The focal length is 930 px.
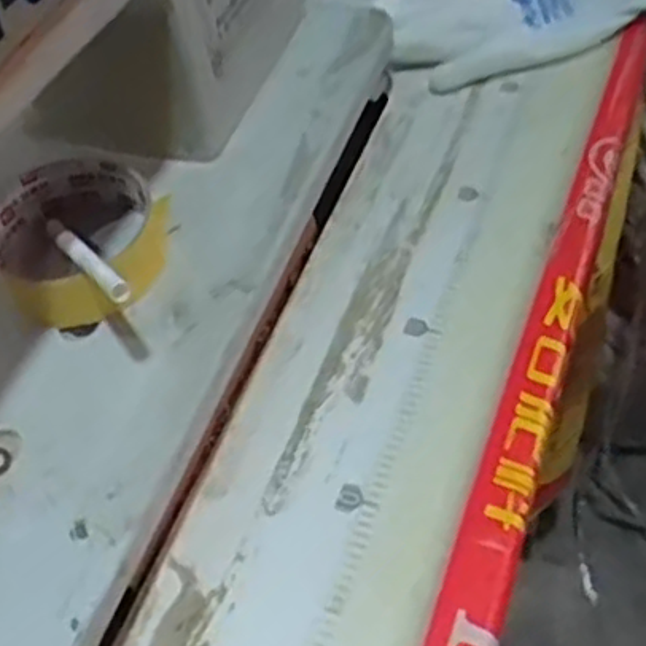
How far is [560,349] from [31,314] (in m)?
0.252

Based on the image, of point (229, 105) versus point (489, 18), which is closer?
point (229, 105)

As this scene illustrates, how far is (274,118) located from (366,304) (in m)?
0.115

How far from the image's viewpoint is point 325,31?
54.8cm

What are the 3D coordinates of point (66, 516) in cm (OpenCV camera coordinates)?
(-9.9, 7.5, 36.4)

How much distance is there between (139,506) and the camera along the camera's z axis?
1.189 ft

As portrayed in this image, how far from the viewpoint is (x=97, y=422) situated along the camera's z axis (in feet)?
1.273

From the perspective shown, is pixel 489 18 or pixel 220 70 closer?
pixel 220 70

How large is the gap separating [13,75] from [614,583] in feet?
3.491

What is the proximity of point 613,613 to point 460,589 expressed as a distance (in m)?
0.868

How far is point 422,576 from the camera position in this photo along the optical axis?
387 mm

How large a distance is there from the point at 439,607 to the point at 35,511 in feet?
0.542

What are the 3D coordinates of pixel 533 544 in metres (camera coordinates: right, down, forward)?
(0.267, 0.281, 1.190)

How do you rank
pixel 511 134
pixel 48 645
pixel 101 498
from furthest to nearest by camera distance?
1. pixel 511 134
2. pixel 101 498
3. pixel 48 645

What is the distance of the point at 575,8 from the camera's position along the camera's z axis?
598mm

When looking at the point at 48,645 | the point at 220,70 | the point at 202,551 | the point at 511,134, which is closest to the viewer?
the point at 48,645

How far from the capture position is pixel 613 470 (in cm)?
120.7

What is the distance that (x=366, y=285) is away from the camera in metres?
0.495

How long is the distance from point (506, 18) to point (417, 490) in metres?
0.338

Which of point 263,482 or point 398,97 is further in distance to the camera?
point 398,97

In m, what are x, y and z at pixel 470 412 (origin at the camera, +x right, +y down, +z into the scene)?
(0.068, 0.041, 0.433)

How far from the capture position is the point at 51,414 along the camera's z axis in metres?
0.392

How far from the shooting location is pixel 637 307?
911 millimetres
